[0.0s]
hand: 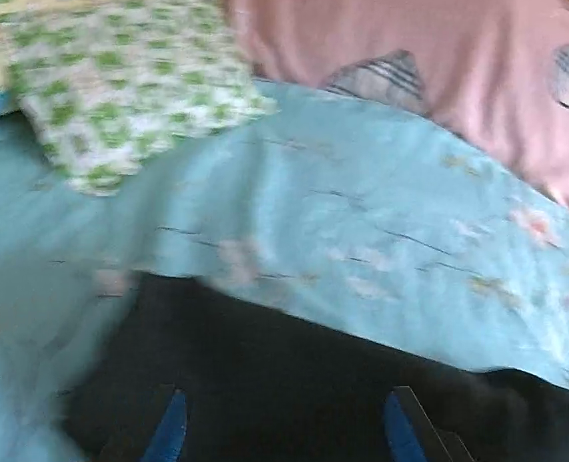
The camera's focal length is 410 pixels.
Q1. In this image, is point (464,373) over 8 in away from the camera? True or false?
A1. True.

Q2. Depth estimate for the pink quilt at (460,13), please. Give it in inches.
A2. Roughly 21.6 in.

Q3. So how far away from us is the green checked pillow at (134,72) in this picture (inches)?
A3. Roughly 16.4 in.

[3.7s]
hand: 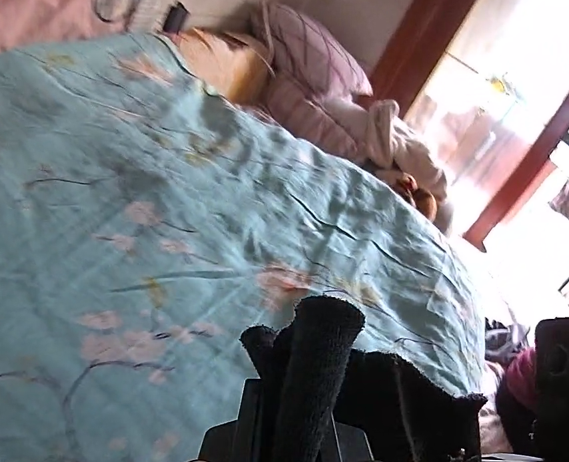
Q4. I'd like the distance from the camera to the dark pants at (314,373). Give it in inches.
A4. Roughly 3.6 in.

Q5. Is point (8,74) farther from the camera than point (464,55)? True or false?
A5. False.

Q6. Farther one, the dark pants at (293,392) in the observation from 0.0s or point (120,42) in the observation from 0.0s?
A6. Point (120,42) in the observation from 0.0s.

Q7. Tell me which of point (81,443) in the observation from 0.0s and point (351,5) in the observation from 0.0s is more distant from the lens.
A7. Point (351,5) in the observation from 0.0s.

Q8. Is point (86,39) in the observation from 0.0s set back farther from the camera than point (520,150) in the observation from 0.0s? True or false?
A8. False.

